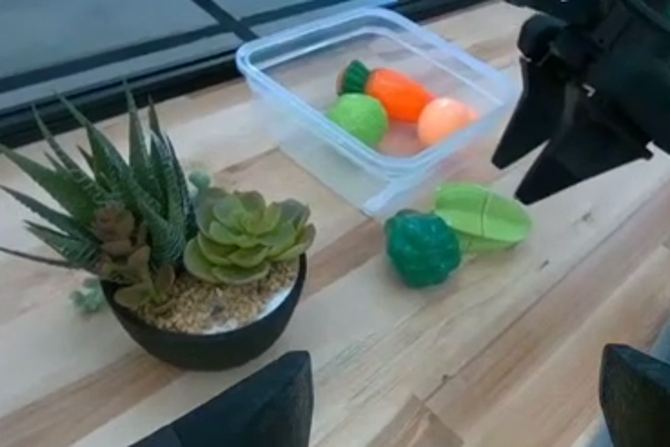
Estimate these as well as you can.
Am I, at my fingertips, closer than 50 centimetres to the dark-green toy pepper? Yes.
